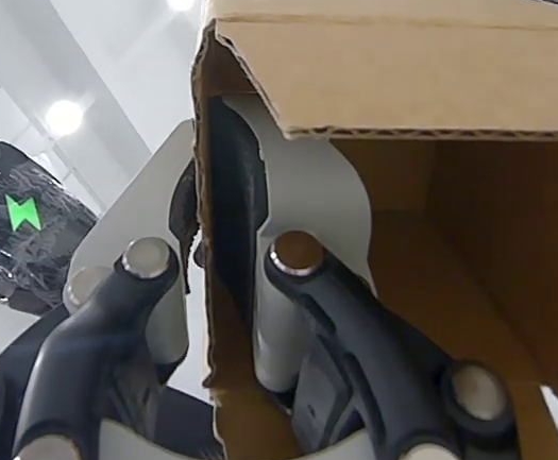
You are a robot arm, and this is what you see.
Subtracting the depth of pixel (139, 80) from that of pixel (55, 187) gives -4.09 m.
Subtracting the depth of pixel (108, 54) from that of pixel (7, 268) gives -3.83 m.
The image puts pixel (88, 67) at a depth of 4.02 m.
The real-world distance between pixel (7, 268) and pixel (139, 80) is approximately 4.50 m.
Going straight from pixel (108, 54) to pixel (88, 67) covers 0.42 m.
